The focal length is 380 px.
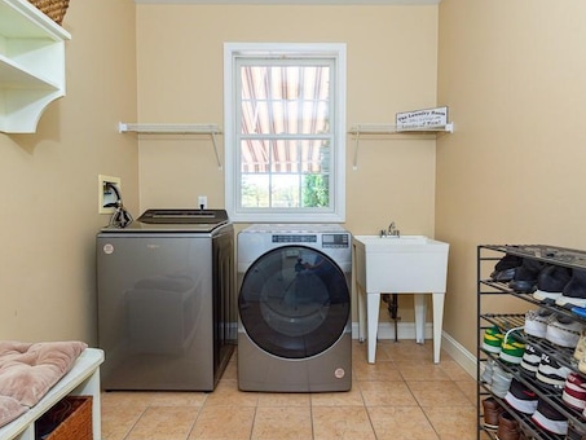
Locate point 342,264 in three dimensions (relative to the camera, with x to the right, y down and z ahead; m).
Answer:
(0.27, 0.24, 2.06)

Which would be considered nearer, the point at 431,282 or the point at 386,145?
the point at 431,282

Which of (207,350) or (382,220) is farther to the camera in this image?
(382,220)

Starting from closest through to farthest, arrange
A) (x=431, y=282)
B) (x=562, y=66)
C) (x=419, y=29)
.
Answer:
(x=562, y=66) → (x=431, y=282) → (x=419, y=29)

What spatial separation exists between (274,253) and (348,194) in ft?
3.66

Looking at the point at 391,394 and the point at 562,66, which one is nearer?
the point at 562,66

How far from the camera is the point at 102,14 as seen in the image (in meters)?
2.35

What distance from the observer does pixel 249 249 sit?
2.05 m

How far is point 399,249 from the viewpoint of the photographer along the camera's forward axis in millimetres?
2422

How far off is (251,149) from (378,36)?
1292 millimetres

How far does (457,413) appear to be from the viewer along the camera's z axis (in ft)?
6.18

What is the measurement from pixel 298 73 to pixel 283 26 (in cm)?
35

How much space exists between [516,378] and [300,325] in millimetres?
1056

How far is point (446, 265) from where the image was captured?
2.52 metres

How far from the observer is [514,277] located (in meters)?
1.35

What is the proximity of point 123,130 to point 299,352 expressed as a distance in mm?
1861

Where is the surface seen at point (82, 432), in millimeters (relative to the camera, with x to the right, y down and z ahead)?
(-775, 785, 1426)

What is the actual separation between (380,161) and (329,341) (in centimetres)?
150

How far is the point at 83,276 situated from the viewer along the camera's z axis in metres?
2.10

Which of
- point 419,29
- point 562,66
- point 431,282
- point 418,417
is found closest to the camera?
point 562,66

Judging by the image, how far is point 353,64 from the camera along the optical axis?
292 cm

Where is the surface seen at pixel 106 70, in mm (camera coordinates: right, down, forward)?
(-1151, -926, 2401)

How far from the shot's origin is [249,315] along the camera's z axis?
207cm
